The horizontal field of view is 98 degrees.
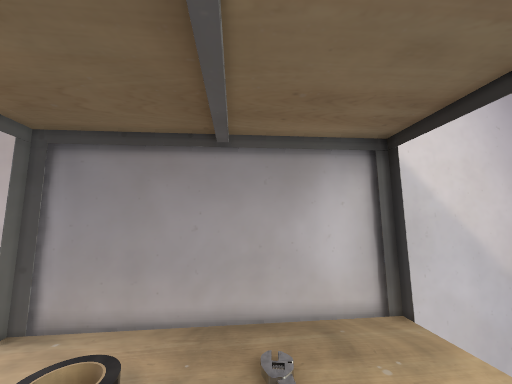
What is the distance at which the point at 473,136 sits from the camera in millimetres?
664

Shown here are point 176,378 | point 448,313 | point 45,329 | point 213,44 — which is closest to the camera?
point 213,44

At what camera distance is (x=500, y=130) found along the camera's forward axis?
67.6 cm

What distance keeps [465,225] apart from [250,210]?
603mm

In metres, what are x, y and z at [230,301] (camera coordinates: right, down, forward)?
(-0.061, 0.264, 0.538)

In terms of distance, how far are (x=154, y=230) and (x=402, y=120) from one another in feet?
2.068

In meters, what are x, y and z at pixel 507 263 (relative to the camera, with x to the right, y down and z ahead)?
(0.699, 0.199, 0.620)

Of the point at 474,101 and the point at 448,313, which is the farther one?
the point at 448,313

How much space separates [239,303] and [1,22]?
594mm

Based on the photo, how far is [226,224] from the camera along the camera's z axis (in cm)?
56.1

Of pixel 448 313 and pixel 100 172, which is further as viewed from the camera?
pixel 448 313

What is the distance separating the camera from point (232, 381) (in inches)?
13.06

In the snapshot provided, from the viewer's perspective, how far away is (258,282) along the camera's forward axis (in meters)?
0.550

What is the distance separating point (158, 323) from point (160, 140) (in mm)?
434

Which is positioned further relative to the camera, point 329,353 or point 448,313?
point 448,313

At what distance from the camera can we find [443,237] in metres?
0.612

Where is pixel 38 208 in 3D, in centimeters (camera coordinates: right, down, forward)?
(-49.5, 3.8, 50.9)

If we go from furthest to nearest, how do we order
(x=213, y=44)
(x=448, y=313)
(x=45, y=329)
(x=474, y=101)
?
(x=448, y=313) → (x=45, y=329) → (x=474, y=101) → (x=213, y=44)

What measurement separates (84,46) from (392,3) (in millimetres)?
361

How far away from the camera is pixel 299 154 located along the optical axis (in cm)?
60.4

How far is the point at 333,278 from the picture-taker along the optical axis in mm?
569

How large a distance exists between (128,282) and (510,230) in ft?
3.388

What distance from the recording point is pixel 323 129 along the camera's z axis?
0.546m
